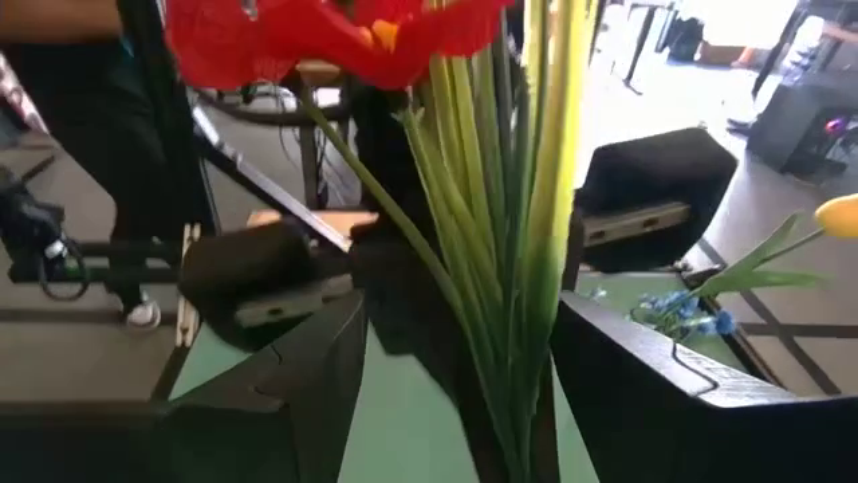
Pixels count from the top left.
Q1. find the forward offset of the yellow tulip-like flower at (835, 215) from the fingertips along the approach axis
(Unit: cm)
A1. ~24.2 cm

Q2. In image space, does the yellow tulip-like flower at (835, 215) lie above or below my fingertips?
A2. above

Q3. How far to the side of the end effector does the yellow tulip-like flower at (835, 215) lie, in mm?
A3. 325 mm to the right

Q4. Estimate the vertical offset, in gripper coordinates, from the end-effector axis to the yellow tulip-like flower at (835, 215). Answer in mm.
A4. 51 mm down

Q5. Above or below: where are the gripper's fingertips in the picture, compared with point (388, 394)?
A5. above

